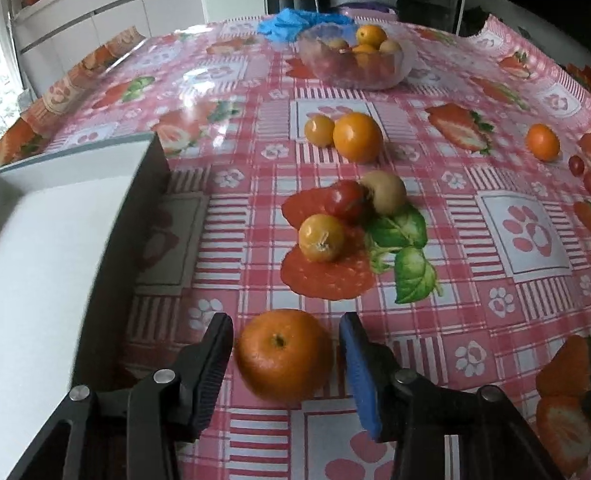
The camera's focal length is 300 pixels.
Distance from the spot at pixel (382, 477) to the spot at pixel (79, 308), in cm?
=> roughly 17.1 cm
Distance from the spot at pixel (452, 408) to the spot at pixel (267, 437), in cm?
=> roughly 7.5 cm
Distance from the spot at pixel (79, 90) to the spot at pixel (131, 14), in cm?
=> roughly 110.4 cm
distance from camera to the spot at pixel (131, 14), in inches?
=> Its depth is about 35.7 in.
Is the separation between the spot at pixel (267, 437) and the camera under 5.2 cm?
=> no
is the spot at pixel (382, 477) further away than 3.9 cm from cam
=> yes
